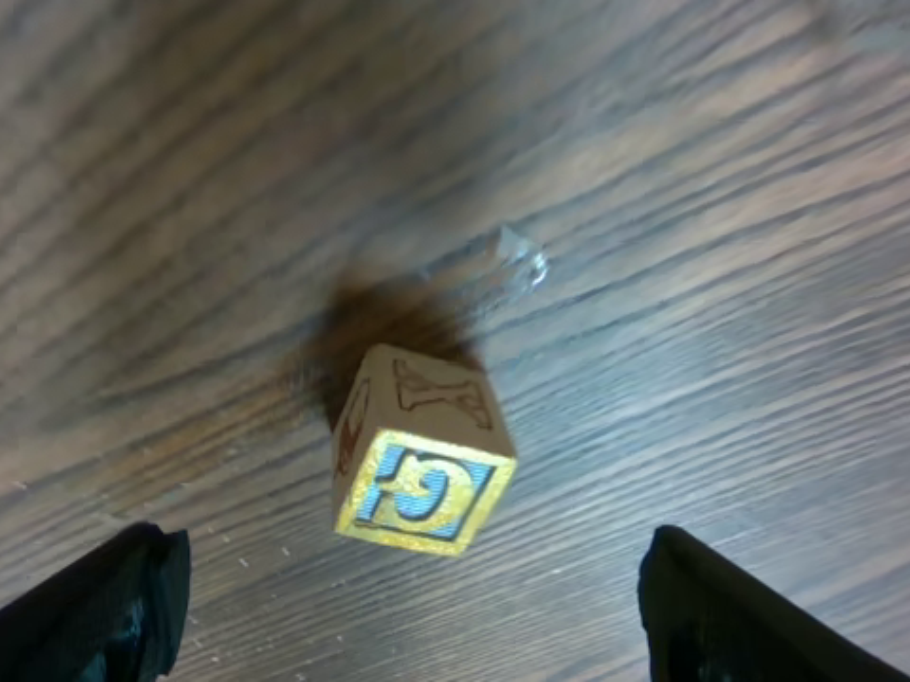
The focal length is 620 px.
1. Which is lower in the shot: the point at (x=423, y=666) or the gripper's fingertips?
the point at (x=423, y=666)
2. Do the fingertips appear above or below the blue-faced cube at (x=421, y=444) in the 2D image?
below
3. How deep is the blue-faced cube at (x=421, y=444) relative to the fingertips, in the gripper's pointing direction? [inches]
1.0 inches
